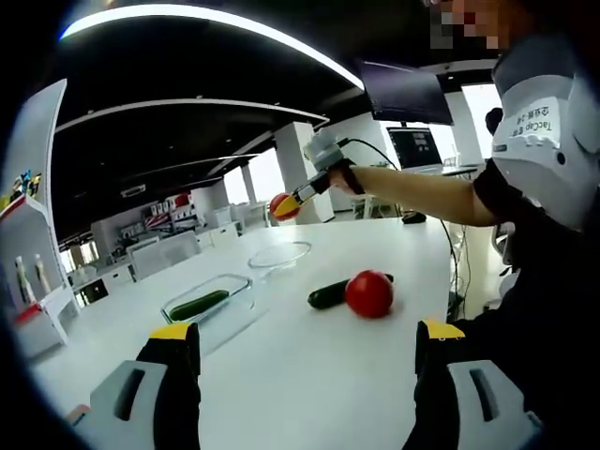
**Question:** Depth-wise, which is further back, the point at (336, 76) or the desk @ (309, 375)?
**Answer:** The point at (336, 76) is farther.

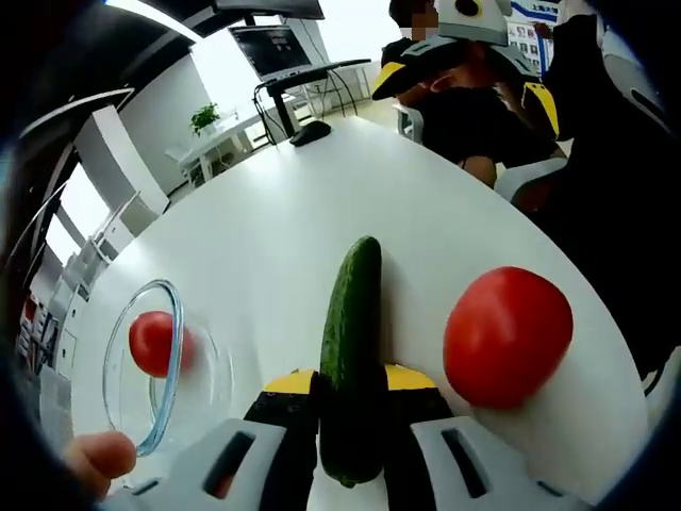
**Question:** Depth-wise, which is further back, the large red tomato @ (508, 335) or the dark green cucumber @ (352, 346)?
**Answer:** The dark green cucumber is farther.

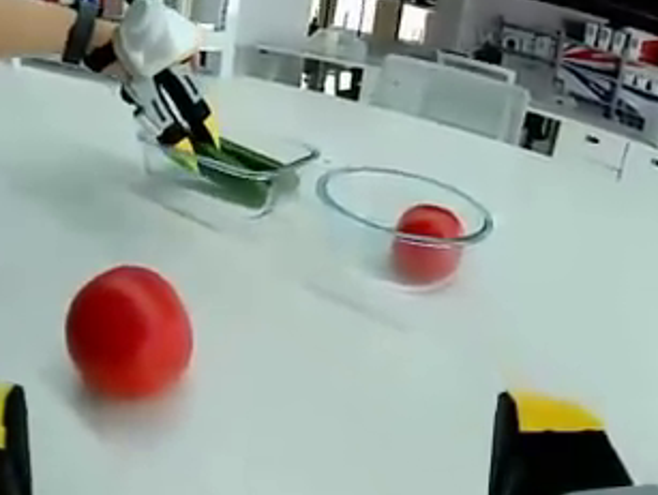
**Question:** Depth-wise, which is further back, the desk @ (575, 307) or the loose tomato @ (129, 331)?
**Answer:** The desk is farther.

